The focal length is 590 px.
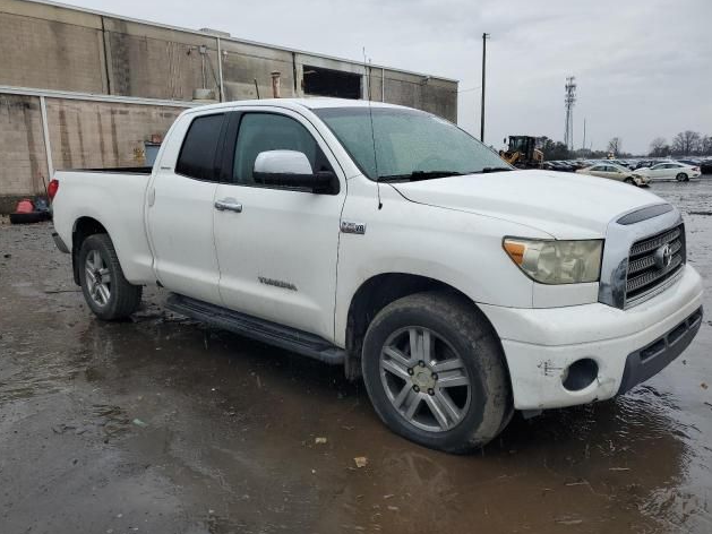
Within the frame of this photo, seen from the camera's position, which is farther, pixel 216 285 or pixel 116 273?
pixel 116 273

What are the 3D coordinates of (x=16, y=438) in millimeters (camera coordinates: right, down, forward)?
(-1986, 1003, 3457)

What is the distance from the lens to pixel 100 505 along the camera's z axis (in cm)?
277

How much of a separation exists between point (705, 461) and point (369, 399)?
192cm

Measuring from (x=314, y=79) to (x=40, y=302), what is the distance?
35.2 m

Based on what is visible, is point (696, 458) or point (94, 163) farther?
point (94, 163)

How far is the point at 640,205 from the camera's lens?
3.26 meters

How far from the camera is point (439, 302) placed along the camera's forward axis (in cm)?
309

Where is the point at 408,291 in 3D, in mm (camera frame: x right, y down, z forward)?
(307, 143, 3484)

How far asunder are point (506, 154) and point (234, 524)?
99.5ft

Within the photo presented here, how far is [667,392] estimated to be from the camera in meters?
4.04

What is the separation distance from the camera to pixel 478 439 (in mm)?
3018

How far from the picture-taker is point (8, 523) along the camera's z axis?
2.64 metres

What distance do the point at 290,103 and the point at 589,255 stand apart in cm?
223

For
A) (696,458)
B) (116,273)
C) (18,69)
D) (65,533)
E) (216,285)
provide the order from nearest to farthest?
(65,533) < (696,458) < (216,285) < (116,273) < (18,69)

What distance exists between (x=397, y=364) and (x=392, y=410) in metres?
0.28

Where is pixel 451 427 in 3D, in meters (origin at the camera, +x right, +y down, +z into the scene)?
(0.50, 0.85, 3.12)

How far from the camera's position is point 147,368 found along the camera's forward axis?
4610 millimetres

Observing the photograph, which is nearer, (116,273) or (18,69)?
(116,273)

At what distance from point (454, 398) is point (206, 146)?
8.80ft

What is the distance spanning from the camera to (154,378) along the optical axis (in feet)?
14.4

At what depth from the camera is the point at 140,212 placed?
491 centimetres

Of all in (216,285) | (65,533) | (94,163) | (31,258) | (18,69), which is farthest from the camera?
(18,69)
